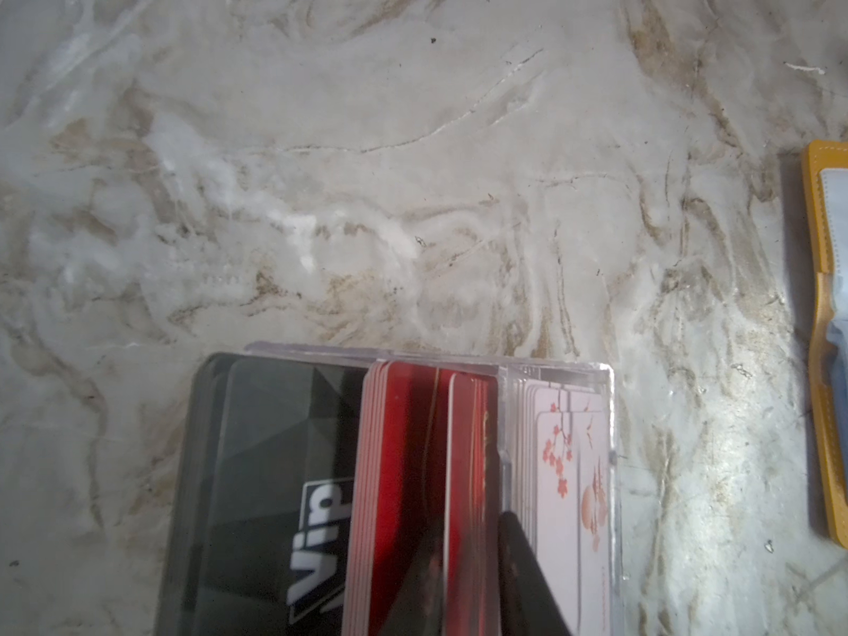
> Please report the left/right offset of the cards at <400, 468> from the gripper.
17 mm left
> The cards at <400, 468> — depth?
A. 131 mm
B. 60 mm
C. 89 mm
C
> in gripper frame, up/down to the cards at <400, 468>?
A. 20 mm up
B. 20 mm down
A
